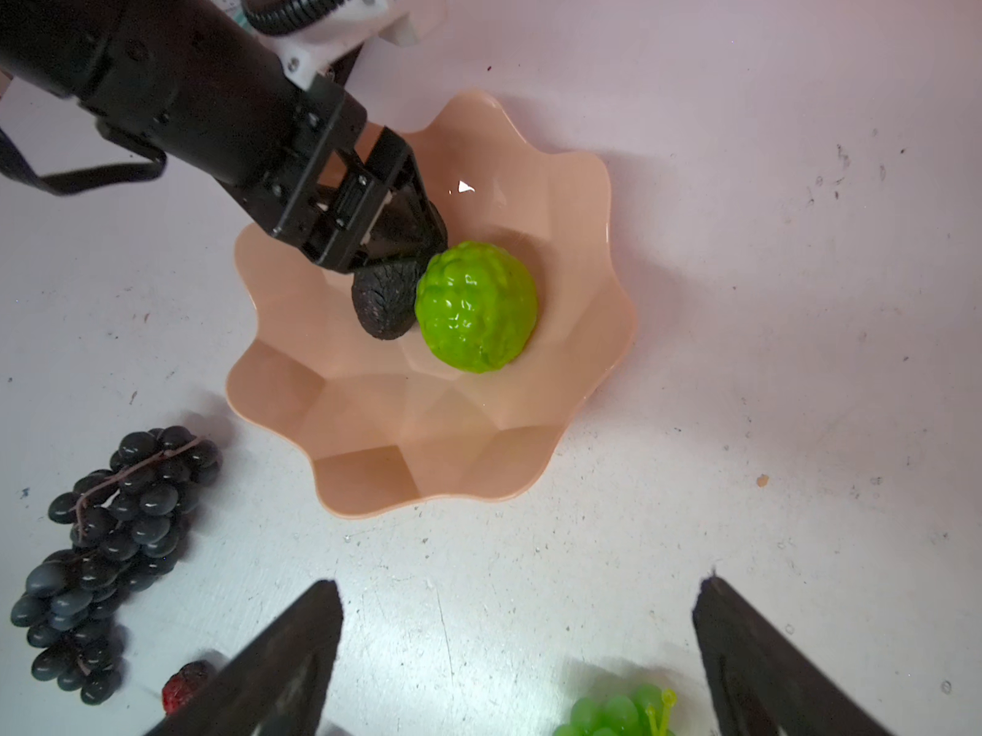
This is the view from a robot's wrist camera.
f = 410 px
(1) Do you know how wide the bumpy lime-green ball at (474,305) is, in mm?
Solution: roughly 72mm
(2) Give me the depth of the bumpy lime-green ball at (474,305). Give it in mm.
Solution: I'd estimate 228mm.
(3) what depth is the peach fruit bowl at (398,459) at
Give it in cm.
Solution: Its depth is about 25.4cm.
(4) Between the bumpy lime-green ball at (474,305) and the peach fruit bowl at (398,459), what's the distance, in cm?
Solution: About 10.2cm.
